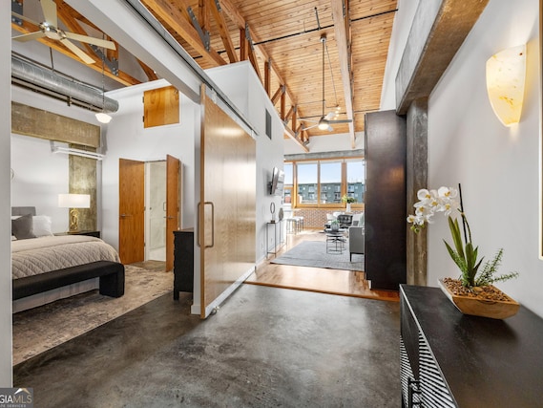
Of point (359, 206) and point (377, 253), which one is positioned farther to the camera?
point (359, 206)

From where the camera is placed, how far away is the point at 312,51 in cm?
467

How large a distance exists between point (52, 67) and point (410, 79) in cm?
598

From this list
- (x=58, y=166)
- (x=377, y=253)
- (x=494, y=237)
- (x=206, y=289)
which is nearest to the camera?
(x=494, y=237)

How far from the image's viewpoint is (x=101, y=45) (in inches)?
108

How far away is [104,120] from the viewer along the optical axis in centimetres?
416

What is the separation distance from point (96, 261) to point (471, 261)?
3.86 m

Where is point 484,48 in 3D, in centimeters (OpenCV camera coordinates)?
(134, -97, 139)

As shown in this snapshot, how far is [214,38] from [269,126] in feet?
6.32

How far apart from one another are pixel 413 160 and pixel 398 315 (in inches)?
67.5

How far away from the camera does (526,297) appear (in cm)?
103

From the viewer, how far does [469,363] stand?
0.68m

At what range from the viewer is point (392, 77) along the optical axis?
3.72 m

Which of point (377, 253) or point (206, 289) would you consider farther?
point (377, 253)

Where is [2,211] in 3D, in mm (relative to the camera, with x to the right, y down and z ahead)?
(-1098, 31, 968)

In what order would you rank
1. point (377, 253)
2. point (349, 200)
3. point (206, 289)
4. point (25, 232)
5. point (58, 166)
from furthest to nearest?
point (349, 200) → point (58, 166) → point (25, 232) → point (377, 253) → point (206, 289)

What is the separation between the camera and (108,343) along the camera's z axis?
2.03m

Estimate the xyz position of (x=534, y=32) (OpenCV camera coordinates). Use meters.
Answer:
(1.17, -0.76, 0.98)

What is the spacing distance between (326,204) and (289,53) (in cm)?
635

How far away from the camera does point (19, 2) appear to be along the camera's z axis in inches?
132

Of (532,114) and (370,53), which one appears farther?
(370,53)

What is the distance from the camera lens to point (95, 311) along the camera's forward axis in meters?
2.62

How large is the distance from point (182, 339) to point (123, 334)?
1.90 feet
